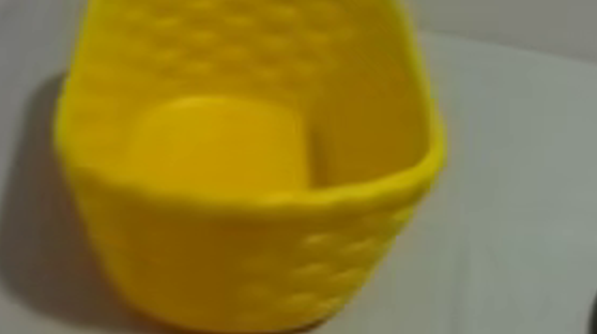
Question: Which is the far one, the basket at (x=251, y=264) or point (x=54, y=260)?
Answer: point (x=54, y=260)

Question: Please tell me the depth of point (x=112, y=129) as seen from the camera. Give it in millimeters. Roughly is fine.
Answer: 519 millimetres

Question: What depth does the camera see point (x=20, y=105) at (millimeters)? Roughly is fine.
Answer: 566 millimetres

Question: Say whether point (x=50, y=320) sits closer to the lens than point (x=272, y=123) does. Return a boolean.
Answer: true

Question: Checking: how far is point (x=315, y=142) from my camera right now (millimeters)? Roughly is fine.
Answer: 572 millimetres

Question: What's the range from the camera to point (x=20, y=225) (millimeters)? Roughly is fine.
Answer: 482 millimetres

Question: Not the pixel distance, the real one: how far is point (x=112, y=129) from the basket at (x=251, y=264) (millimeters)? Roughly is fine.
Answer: 180 millimetres

